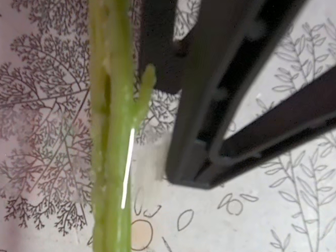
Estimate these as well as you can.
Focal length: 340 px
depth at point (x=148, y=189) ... 4.9 inches.
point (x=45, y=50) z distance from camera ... 5.0 inches.
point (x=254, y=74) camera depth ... 2.8 inches.
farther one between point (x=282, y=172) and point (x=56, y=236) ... Point (x=282, y=172).
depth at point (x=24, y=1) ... 5.1 inches.
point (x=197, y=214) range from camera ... 4.9 inches.
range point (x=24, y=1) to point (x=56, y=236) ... 3.2 inches.
